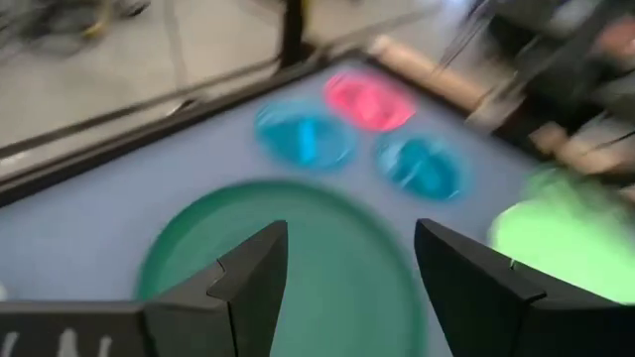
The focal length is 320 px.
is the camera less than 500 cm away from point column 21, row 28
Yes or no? yes
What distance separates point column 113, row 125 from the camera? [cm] Estimated at 164.7 cm.
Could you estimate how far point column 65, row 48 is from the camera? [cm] It's roughly 201.2 cm from the lens.
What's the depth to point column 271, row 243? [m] 0.085 m or so.
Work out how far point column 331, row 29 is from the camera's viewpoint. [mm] 2791 mm or so.
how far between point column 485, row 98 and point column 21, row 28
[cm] roughly 275.3 cm
